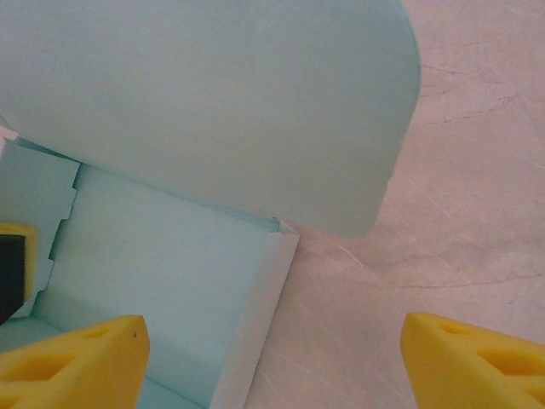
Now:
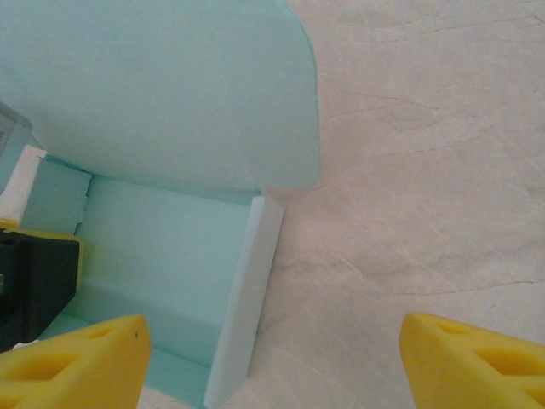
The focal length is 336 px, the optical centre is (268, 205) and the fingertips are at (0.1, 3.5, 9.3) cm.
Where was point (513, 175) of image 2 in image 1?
[541, 151]
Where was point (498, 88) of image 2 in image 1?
[526, 48]
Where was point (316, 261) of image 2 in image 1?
[310, 249]
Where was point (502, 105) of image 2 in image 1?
[531, 68]
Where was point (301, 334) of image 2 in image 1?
[291, 330]
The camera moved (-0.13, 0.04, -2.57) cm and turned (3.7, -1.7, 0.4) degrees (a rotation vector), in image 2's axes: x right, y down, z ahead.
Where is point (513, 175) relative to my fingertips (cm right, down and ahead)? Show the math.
Same point in image 1: (541, 151)
Lens distortion: small
With the camera's turn undone = (541, 151) rotated by (-3.7, 1.7, -0.4) degrees = (555, 170)
Disparity in x = 555 − 513 = 42 px
Pixels from centre = 555 − 268 = 287 px
Depth = (focal length × move right − pixels from centre × move ahead) ÷ disparity = (336 × (-0.13) − 287 × (-2.57)) ÷ 42 = (-43.68 − (-737.59)) ÷ 42 = 693.91 ÷ 42 = 16.5 cm
Right of the camera ≈ 12.2 cm
Down from the camera ≈ -1.5 cm
From the fingertips = (right, down, depth) − fingertips = (12.2, -1.5, 16.5) − (0.1, 3.5, 9.3) = (12.1, -5.0, 7.2) cm
Would closing now pinch that exact spot? no
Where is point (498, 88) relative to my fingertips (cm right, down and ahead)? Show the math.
Same point in image 1: (526, 48)
Lens distortion: small
With the camera's turn undone = (526, 48) rotated by (-3.7, 1.7, -0.4) degrees = (534, 69)
Disparity in x = 534 − 498 = 36 px
Pixels from centre = 534 − 268 = 266 px
Depth = (focal length × move right − pixels from centre × move ahead) ÷ disparity = (336 × (-0.13) − 266 × (-2.57)) ÷ 36 = (-43.68 − (-683.62)) ÷ 36 = 639.94 ÷ 36 = 17.8 cm
Right of the camera ≈ 12.4 cm
Down from the camera ≈ -6.3 cm
From the fingertips = (right, down, depth) − fingertips = (12.4, -6.3, 17.8) − (0.1, 3.5, 9.3) = (12.3, -9.8, 8.5) cm
Would closing now pinch that exact spot? no
